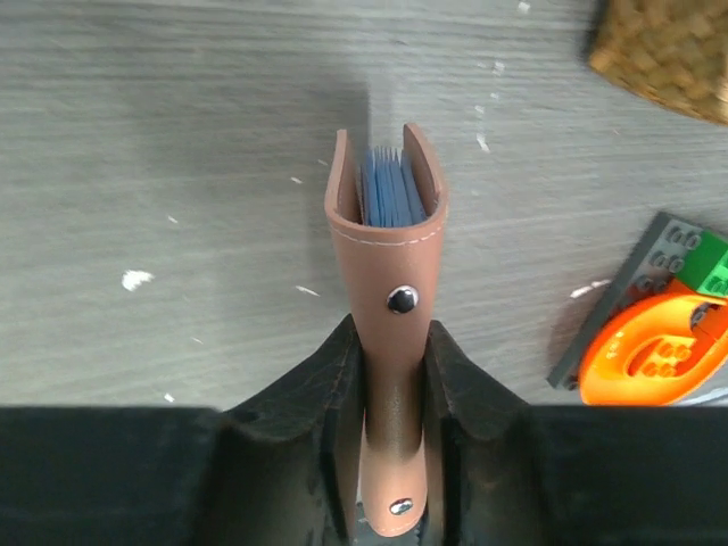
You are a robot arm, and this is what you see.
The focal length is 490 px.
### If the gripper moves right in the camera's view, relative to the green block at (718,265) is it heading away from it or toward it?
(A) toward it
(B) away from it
A

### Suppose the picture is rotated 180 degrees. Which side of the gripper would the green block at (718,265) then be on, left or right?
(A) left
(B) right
A

